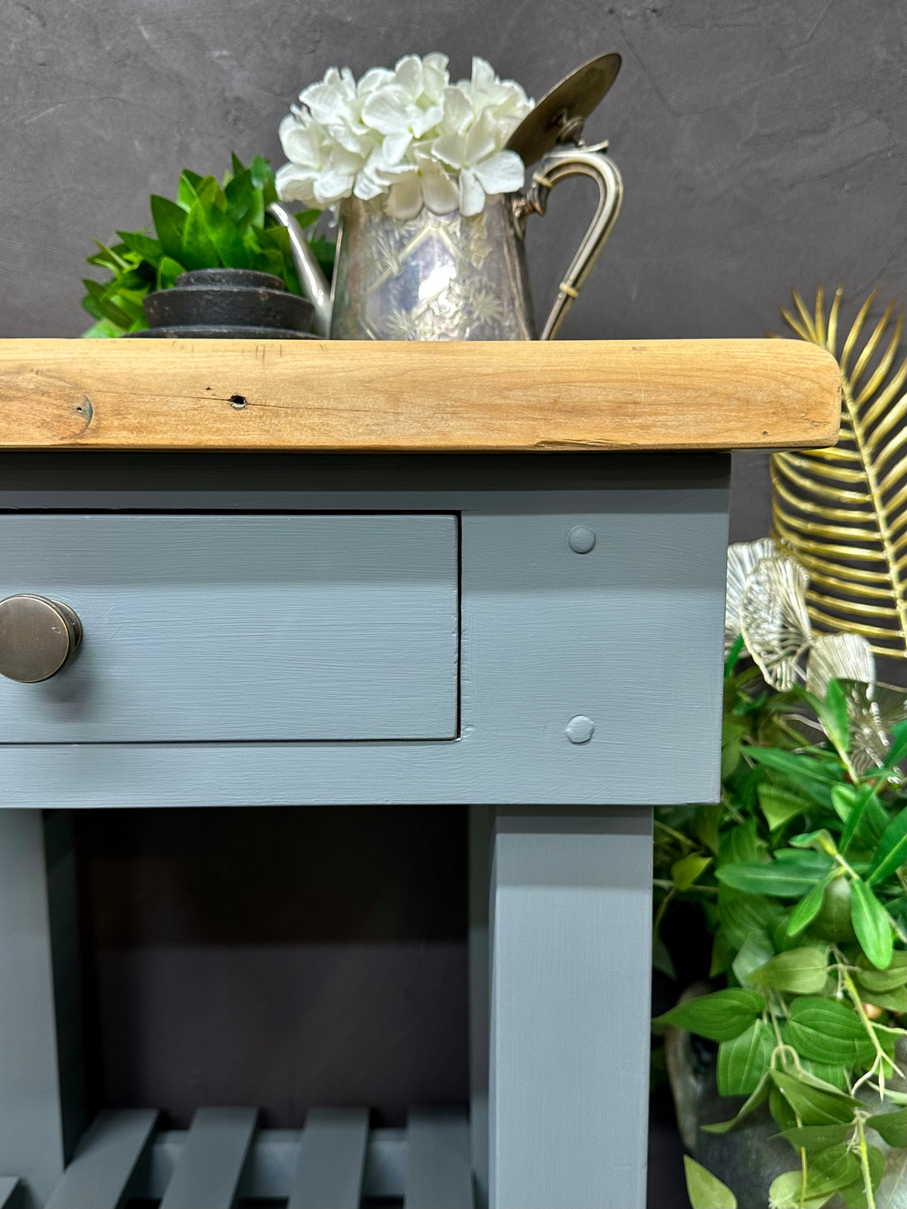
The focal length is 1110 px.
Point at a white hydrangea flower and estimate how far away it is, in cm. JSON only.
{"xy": [403, 138], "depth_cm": 57.4}
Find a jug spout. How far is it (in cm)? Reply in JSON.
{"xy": [308, 271], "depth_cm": 65.3}
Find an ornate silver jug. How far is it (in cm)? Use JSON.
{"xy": [465, 248], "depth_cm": 59.4}
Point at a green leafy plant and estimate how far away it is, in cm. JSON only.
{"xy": [196, 243], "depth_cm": 62.9}
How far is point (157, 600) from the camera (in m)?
0.48
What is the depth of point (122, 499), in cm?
48.1
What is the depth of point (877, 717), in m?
0.70
